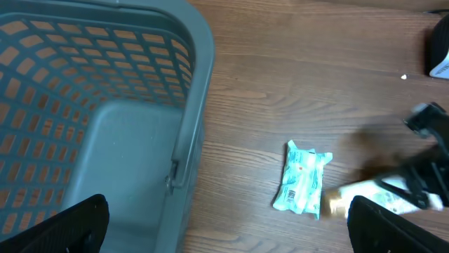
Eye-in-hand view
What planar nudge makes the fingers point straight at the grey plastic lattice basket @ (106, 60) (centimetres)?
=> left 16.7, then up 1.6
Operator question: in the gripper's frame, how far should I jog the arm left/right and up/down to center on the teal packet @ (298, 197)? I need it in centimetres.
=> right 12.8, then down 21.4
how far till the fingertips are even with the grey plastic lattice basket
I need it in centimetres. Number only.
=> 25.7
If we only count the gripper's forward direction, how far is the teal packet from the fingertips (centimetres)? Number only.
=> 23.3
